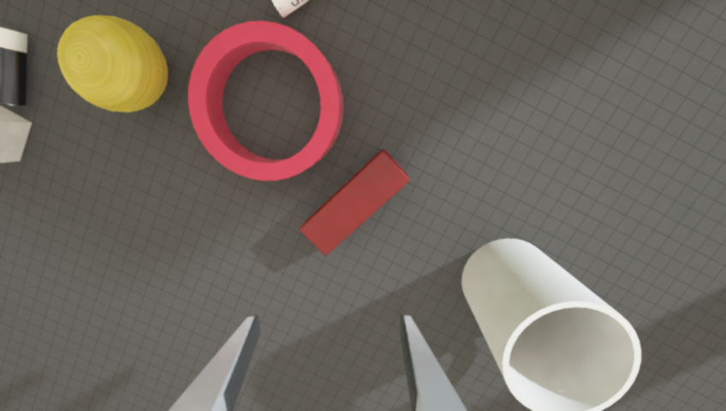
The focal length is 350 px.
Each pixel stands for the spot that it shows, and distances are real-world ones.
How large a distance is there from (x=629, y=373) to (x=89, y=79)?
0.330m

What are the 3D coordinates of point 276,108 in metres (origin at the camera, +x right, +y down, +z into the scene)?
(-0.062, -0.070, 0.251)

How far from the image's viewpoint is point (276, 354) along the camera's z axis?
11.64 inches

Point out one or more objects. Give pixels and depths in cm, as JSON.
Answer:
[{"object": "battery", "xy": [13, 67], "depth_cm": 24.3}, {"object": "block", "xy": [354, 202], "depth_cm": 23.5}, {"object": "mug", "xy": [556, 342], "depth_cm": 22.9}, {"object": "ball", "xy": [112, 63], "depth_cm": 20.0}]

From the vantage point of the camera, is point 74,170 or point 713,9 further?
point 74,170

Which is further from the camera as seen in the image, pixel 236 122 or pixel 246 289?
pixel 246 289

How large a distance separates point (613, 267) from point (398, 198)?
16.9 cm

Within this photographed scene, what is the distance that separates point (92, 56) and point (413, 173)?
0.206 meters

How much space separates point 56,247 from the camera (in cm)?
28.6

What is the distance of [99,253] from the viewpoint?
28.5cm

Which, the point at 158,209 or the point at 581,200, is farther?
the point at 158,209

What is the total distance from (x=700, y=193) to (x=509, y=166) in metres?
0.135

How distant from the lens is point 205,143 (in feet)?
0.771

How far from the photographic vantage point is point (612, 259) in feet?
0.855

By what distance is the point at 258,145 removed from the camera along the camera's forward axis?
257 millimetres

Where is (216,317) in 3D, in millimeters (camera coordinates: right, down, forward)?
(-122, 93, 291)

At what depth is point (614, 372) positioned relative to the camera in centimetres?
18.5

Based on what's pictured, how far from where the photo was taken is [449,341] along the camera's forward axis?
0.931 ft
